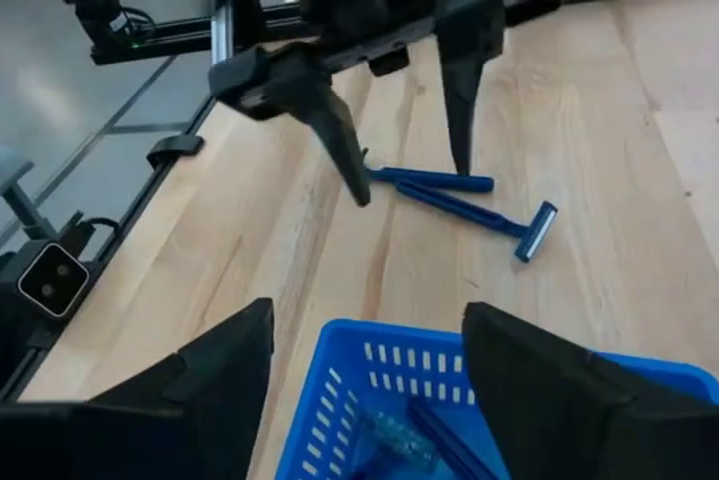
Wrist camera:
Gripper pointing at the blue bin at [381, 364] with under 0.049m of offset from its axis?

Nope

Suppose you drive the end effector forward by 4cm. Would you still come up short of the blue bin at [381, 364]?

Yep

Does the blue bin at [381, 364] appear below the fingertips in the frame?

Yep

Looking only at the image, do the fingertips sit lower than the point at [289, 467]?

Nope

